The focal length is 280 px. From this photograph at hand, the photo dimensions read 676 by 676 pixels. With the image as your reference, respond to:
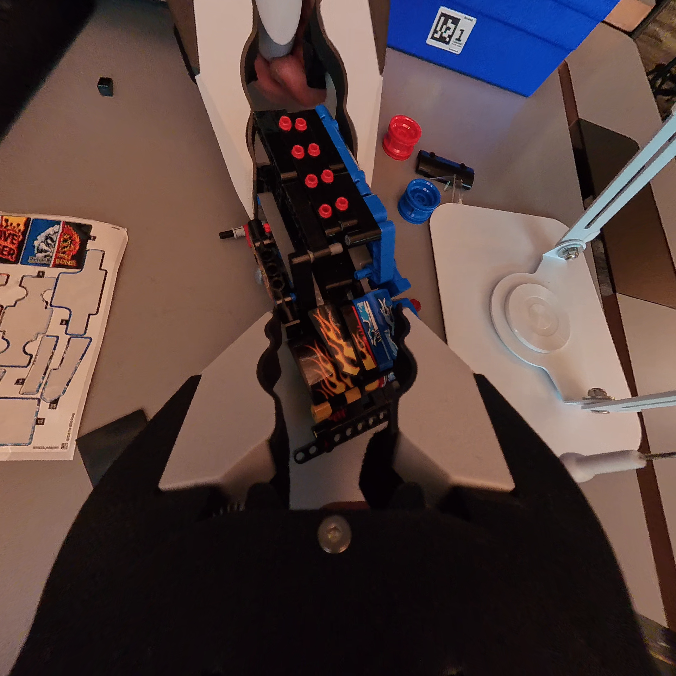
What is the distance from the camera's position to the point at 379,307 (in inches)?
5.61

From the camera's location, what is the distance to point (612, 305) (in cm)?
27.7

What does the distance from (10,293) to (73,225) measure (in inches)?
2.12

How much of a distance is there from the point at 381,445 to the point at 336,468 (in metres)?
0.033

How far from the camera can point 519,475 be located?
6.3 centimetres

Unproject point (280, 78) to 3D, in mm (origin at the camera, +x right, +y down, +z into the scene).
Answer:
(-36, -162, 176)

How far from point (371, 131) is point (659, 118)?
0.565m

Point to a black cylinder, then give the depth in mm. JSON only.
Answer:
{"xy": [444, 174], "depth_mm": 266}

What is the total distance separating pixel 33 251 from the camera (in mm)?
174

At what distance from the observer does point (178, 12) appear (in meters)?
0.122

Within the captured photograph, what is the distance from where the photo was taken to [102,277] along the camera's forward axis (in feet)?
0.584

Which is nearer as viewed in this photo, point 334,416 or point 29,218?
point 334,416

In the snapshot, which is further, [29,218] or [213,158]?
[213,158]

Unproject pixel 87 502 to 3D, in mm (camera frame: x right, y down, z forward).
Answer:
(-50, 33, 57)

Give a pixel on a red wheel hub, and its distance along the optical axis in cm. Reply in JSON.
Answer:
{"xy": [401, 137], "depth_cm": 25.6}

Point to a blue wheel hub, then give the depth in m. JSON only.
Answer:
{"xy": [419, 200], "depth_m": 0.242}

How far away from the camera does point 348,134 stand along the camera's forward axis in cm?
15.4

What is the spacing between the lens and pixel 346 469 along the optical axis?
17.9 centimetres

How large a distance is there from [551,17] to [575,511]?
1.460 ft

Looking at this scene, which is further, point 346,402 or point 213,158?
point 213,158
